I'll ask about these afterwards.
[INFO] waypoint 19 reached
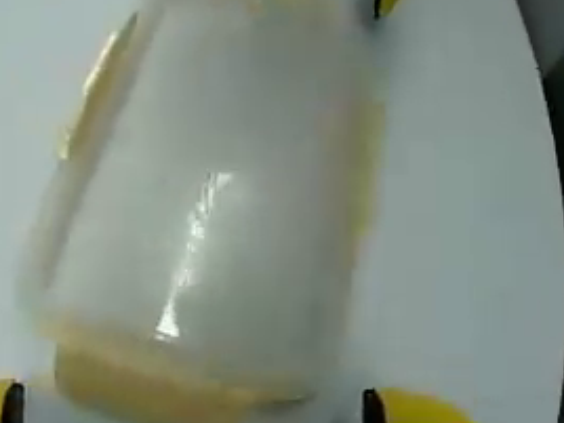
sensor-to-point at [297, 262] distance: 16 cm
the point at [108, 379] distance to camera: 13 cm
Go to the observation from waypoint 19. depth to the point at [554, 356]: 18 cm
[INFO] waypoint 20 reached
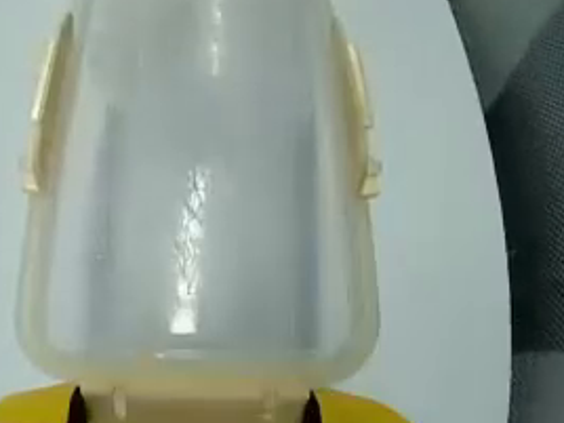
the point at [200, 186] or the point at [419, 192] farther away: the point at [419, 192]
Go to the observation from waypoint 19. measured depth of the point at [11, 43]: 17 cm
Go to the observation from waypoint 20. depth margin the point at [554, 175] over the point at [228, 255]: 8 cm
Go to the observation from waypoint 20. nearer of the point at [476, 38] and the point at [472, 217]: the point at [472, 217]
